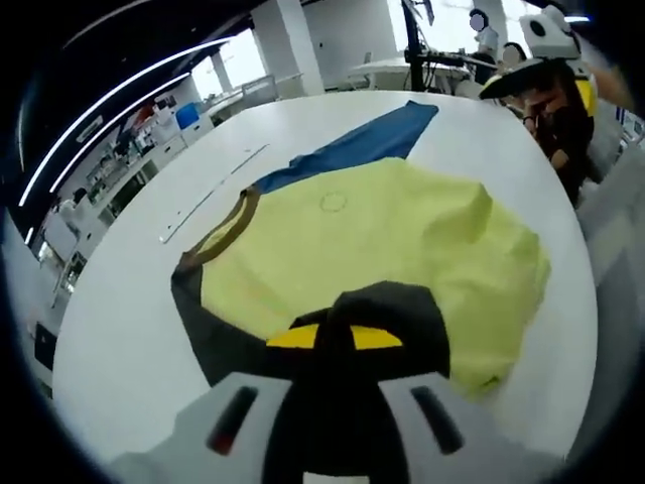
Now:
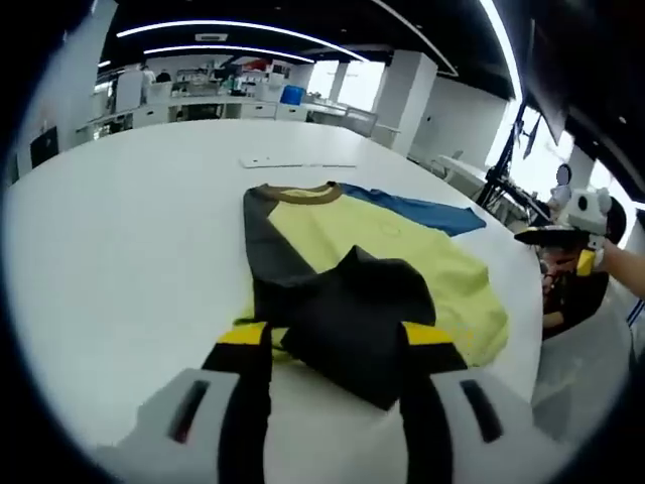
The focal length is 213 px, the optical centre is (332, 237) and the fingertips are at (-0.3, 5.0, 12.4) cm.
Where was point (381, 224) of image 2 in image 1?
[320, 199]
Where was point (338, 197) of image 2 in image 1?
[256, 205]
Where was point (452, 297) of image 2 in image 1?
[456, 261]
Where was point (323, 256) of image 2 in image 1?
[264, 312]
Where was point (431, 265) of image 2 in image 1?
[409, 221]
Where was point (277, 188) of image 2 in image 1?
[194, 249]
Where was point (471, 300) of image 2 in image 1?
[482, 244]
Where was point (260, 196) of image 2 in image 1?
[183, 277]
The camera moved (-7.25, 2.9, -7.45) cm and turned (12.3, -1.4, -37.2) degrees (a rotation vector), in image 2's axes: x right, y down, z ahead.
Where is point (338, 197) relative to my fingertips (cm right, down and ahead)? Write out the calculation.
Match in image 1: (256, 205)
Lens distortion: small
Without the rotation = (256, 205) rotated by (-12.3, 1.4, 37.2) degrees = (283, 212)
Parallax in x = 283 - 338 = -55 px
Pixels from centre = 283 - 332 = -49 px
Depth = (focal length * move right - pixels from centre * move ahead) / parallax = (213 * (-7.25) - (-49) * (-7.45)) / (-55) = (-1544.25 - 365.05) / (-55) = -1909.3 / (-55) = 34.7 cm
Right of the camera = (x - centre x) * depth / focal length = (338 - 332) * 34.7 / 213 = 1.0 cm
Down from the camera = (y - centre y) * depth / focal length = (197 - 237) * 34.7 / 213 = -6.5 cm
From the fingertips = (right, down, depth) - fingertips = (1.0, -6.5, 34.7) - (-0.3, 5.0, 12.4) = (1.3, -11.5, 22.3) cm
Would the fingertips close on that exact spot? no
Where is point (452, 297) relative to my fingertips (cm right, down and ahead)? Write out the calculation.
Match in image 1: (456, 261)
Lens distortion: noticeable, but triangulation still works here
Without the rotation = (456, 261) rotated by (-12.3, 1.4, 37.2) degrees = (415, 388)
Parallax in y = 388 - 297 = 91 px
Pixels from centre = 388 - 237 = 151 px
Depth = (focal length * move down - pixels from centre * move ahead) / parallax = (213 * 2.9 - 151 * (-7.45)) / 91 = (617.7 - (-1124.95)) / 91 = 1742.65 / 91 = 19.2 cm
Right of the camera ~ 12.7 cm
Down from the camera ~ 6.4 cm
From the fingertips = (right, down, depth) - fingertips = (12.7, 6.4, 19.2) - (-0.3, 5.0, 12.4) = (13.0, 1.4, 6.8) cm
Would the fingertips close on that exact spot? no
